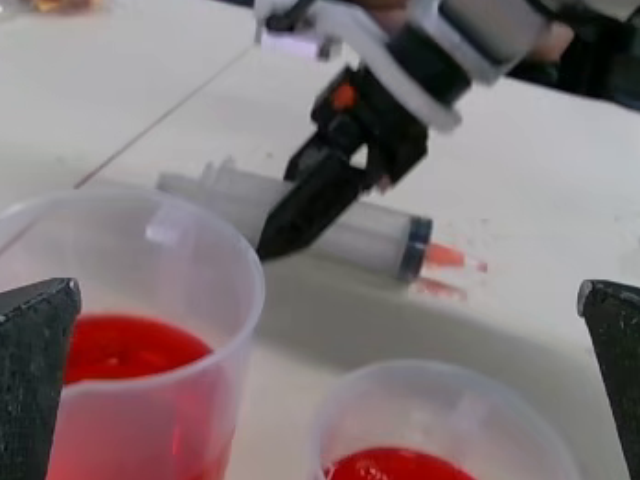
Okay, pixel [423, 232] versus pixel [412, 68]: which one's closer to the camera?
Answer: pixel [412, 68]
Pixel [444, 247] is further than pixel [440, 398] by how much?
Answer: 0.21 metres
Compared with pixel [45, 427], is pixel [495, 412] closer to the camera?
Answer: nope
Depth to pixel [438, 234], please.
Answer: 0.46 metres
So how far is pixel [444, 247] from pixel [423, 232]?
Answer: 0.06 metres
